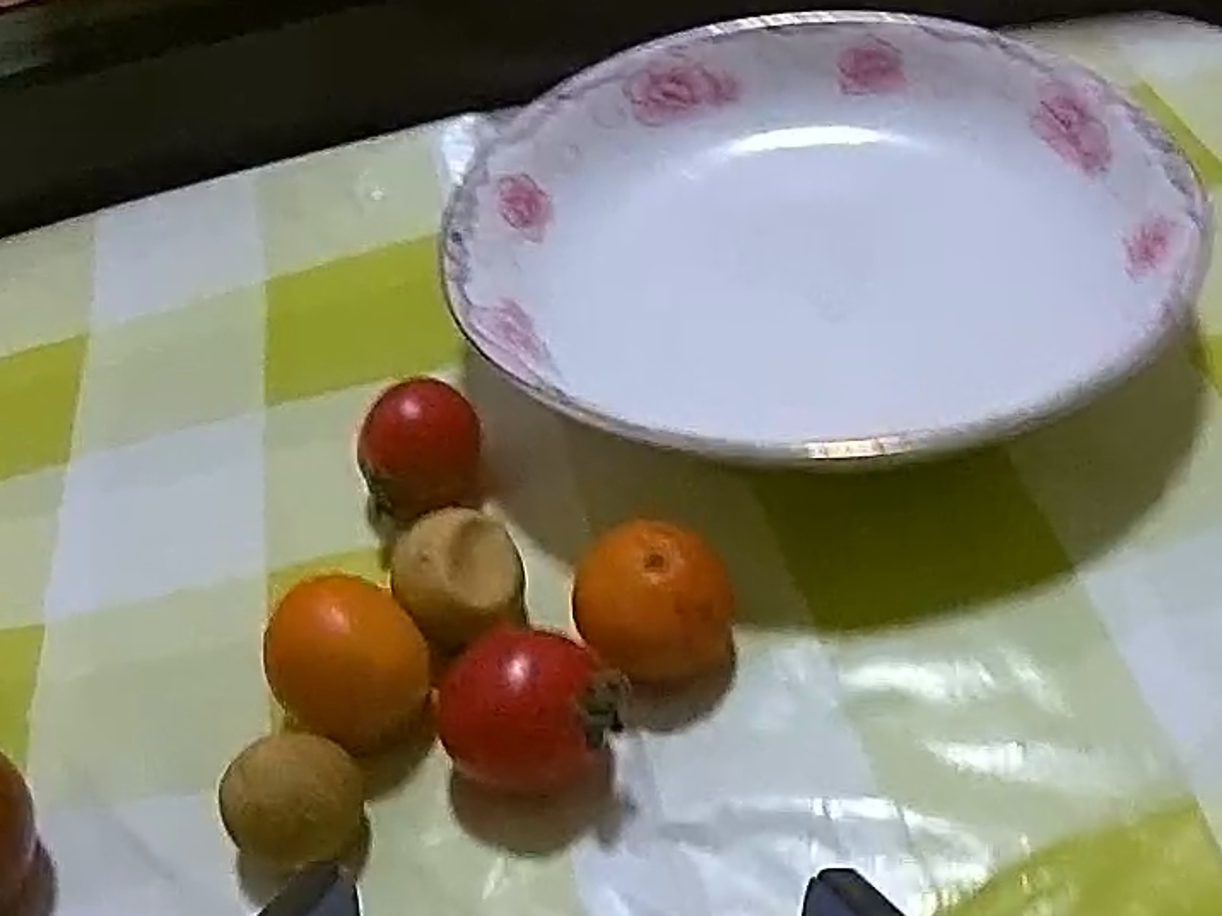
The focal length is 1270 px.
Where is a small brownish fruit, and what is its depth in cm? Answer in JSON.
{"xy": [452, 564], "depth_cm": 25.0}
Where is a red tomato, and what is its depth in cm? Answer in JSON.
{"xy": [527, 704], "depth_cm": 22.3}
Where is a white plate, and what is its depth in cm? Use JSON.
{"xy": [804, 241], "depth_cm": 32.1}
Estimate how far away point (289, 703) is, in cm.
24.2
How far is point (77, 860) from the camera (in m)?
0.238
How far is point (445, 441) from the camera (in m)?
0.277
